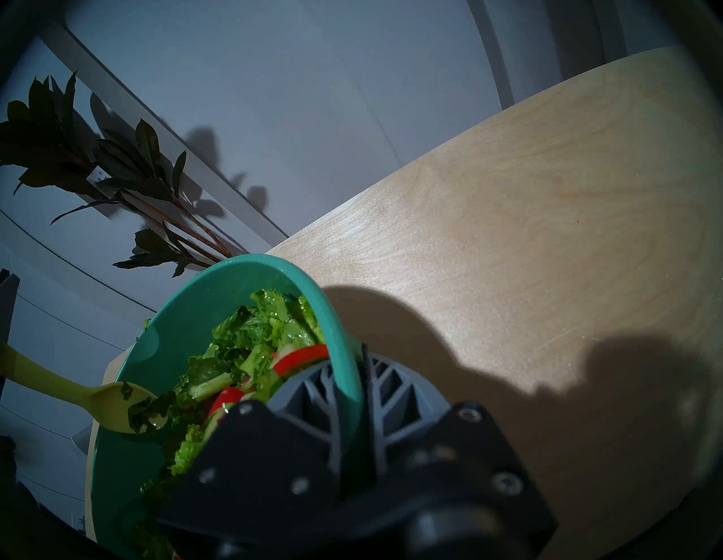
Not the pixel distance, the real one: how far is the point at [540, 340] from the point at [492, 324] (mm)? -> 25 mm
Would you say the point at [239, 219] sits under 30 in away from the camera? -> Nope
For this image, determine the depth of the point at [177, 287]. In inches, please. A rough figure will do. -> 72 in
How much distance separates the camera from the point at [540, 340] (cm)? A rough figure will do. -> 13 cm
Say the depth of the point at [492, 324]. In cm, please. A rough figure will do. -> 14 cm
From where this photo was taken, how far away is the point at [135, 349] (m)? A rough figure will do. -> 0.18 m
